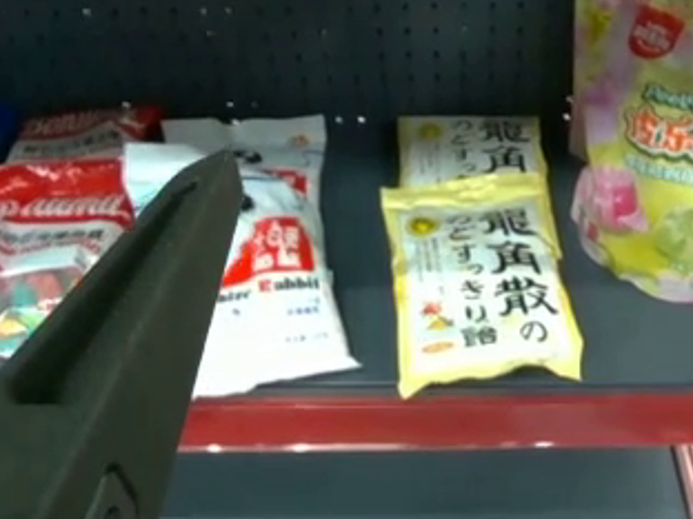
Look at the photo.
Measured point to point, the snack bags at (x=474, y=260) and the spot at pixel (x=92, y=347) are 46.0 cm apart.
The spot at pixel (x=440, y=435) lies at a distance from the spot at pixel (x=667, y=413) of about 15.8 cm.
In this image, the depth of the snack bags at (x=474, y=260) is roughly 53.5 cm.
Of the spot at pixel (x=327, y=367) and the spot at pixel (x=287, y=509), the camera is closer to the spot at pixel (x=327, y=367).
